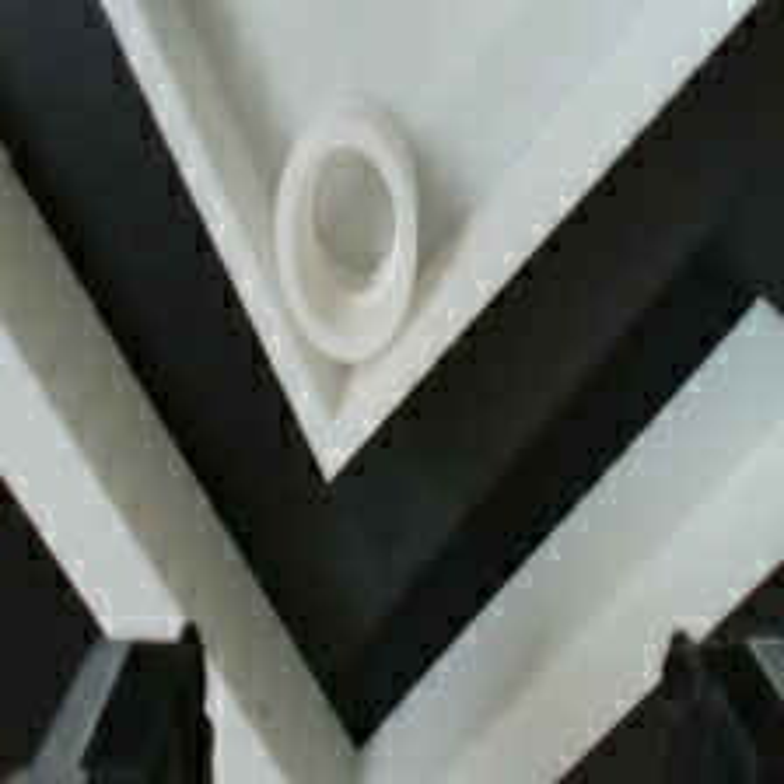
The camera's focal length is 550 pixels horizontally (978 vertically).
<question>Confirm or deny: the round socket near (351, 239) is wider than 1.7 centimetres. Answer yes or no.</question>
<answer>yes</answer>
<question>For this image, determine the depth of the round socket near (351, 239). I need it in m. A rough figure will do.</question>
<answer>around 0.15 metres</answer>
